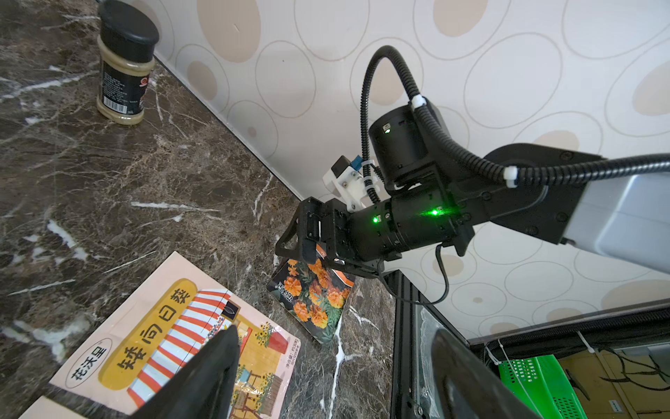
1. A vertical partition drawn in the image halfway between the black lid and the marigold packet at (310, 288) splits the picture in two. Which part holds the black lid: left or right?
left
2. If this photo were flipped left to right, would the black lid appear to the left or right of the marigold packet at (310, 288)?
right
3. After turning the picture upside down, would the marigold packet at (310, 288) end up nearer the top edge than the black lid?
yes
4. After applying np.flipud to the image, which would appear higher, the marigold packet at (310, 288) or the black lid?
the marigold packet
